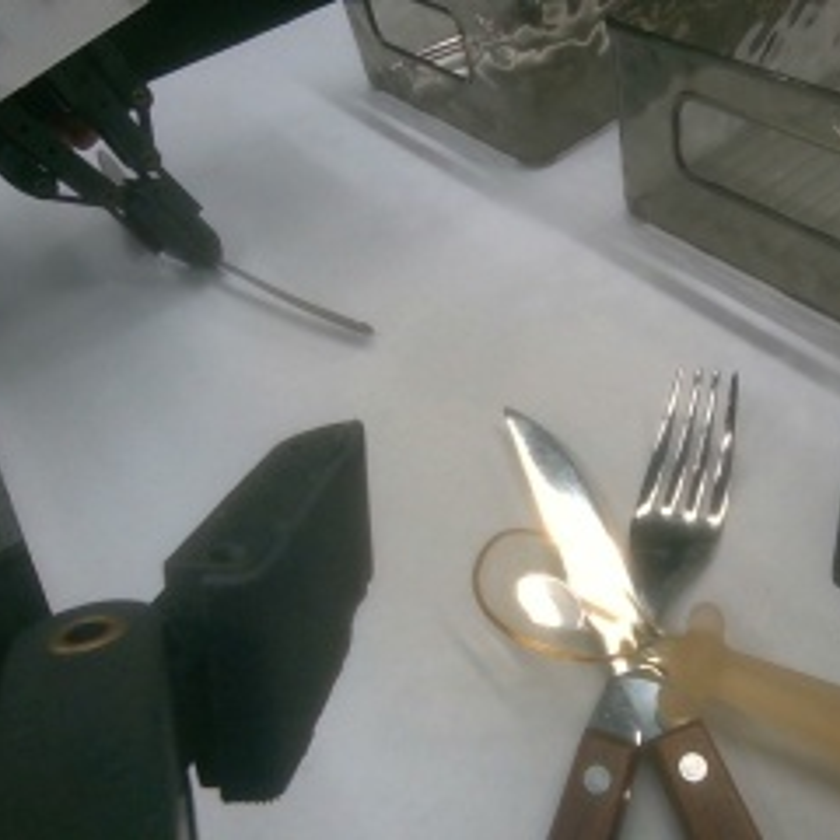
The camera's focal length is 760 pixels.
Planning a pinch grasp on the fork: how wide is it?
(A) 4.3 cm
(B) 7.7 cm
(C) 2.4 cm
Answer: C
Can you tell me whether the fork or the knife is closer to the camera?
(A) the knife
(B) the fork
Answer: A
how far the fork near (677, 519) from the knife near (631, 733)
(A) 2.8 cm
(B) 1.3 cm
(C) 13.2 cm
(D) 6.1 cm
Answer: D
